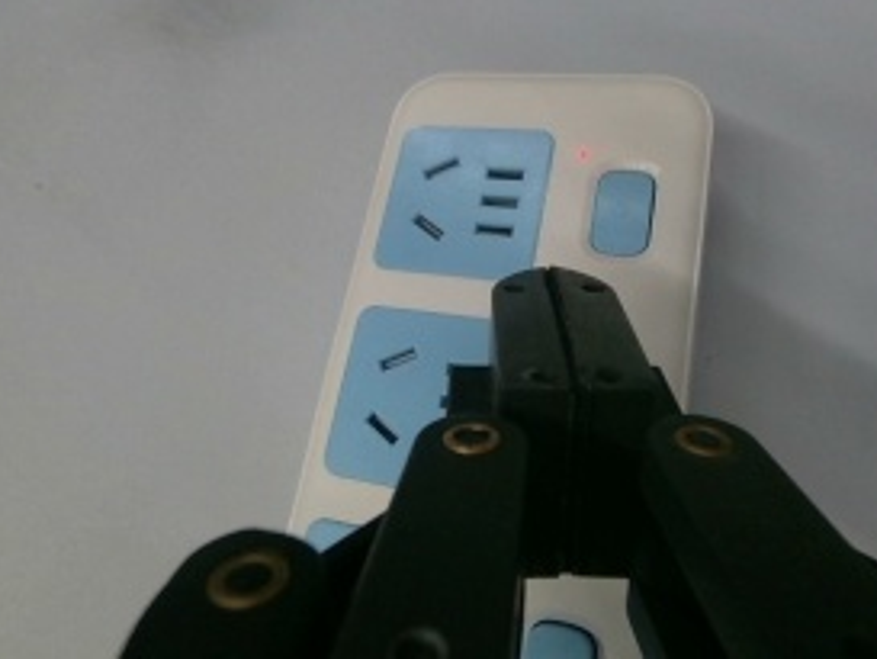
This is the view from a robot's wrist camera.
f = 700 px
**Question:** From the image, estimate how long the blue switch button at [624, 200] really is. Give it in millimeters.
**Answer:** 17 mm

**Question:** I'd like to know the width of the blue switch button at [624, 200]. Give it in millimeters.
**Answer:** 10 mm

**Question:** Tell me the distance from the viewpoint to the blue switch button at [624, 200]. Give it in millimeters.
**Answer:** 137 mm

